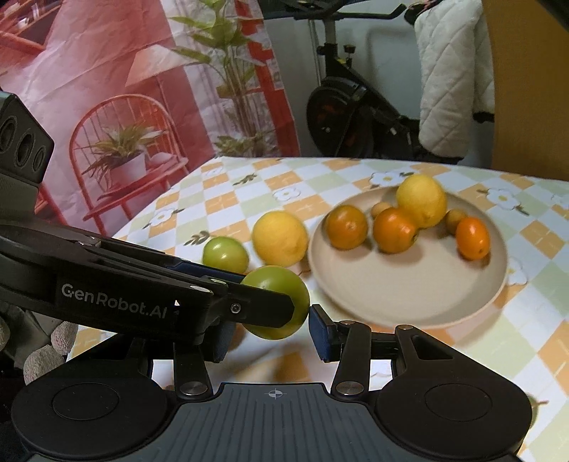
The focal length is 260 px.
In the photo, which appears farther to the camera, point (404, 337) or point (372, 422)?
point (404, 337)

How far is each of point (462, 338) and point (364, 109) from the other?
43.76 inches

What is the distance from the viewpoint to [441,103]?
525mm

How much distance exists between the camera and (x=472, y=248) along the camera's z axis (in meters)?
0.188

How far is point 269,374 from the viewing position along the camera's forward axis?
0.617ft

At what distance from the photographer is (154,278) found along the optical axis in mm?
74

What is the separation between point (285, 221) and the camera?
24.8cm

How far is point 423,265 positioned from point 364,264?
0.058m

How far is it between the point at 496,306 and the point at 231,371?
23.1 cm

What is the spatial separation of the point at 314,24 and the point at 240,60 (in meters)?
0.763

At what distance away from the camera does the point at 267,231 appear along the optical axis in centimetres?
24.8

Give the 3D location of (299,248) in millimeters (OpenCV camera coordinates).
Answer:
(24, 0, 245)

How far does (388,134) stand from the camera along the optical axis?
97.8cm

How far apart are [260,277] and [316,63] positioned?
1622 millimetres

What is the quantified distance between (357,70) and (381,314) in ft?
4.692

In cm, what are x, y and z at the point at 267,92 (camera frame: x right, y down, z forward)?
(-2.3, -64.6, 96.7)

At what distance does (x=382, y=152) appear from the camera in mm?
1106

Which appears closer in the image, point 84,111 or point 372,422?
point 372,422

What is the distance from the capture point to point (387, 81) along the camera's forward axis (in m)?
1.065

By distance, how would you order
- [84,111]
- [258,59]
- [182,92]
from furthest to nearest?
[258,59], [182,92], [84,111]

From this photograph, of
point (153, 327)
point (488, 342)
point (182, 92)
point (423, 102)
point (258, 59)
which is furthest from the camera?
point (258, 59)

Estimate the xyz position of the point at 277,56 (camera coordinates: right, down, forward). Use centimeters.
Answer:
(2.6, -105.1, 117.8)

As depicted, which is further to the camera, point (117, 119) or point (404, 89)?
point (404, 89)
